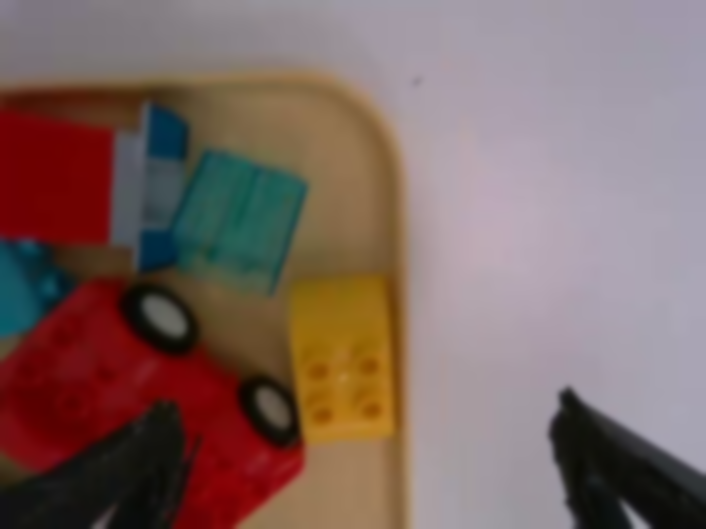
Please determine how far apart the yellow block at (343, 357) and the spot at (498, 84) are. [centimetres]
10.4cm
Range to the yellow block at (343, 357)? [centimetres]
14.1cm
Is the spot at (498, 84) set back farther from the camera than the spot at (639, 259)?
no
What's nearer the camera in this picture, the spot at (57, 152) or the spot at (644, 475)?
the spot at (644, 475)
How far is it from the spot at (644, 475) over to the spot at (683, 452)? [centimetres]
17.4cm
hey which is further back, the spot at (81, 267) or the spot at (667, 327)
the spot at (667, 327)
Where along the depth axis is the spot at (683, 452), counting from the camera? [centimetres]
19.5cm
